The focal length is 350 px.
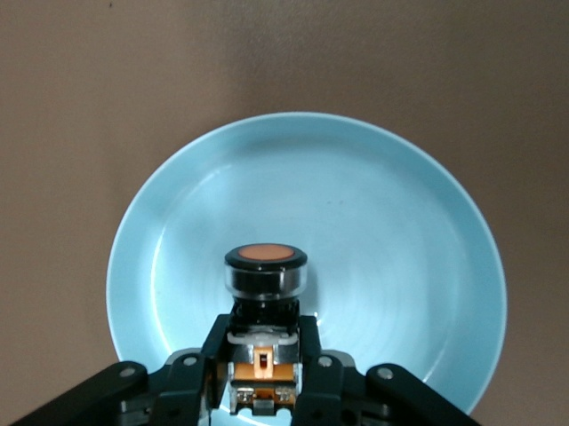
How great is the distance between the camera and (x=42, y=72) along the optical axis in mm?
172

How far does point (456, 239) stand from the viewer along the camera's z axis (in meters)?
0.156

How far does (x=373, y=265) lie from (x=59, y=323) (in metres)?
0.180

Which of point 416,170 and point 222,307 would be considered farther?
point 222,307

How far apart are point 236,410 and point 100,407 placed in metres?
0.055

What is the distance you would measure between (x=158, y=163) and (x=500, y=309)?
17.5 centimetres

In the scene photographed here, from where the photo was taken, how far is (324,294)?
0.559 ft

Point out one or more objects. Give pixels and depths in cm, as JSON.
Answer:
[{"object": "orange switch", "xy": [265, 266], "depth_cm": 13.7}, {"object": "light blue plate", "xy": [400, 248], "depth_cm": 16.3}]

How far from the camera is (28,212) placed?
18.6 centimetres

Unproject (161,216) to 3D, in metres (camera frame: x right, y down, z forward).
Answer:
(-0.061, 0.000, 0.167)

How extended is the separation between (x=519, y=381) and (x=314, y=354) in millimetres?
128

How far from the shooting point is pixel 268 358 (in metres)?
0.132

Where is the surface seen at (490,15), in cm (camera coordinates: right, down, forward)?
(8.9, -8.9, 15.0)

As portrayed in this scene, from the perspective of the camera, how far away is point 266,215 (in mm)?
165

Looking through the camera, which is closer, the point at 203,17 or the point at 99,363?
the point at 203,17

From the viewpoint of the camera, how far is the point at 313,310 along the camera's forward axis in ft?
0.568

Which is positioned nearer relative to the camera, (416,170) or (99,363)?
(416,170)

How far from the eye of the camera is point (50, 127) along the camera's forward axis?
17.6 centimetres
